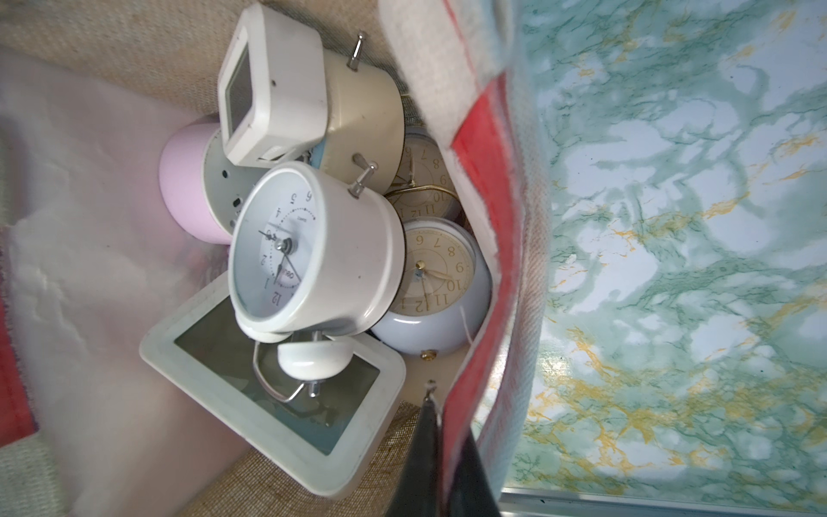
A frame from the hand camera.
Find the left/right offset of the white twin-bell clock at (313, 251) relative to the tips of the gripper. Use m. Left 0.047 m
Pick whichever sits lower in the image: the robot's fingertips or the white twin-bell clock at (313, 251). The robot's fingertips
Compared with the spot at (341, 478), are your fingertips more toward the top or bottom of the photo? Top
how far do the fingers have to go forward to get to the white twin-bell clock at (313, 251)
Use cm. 4.6 cm
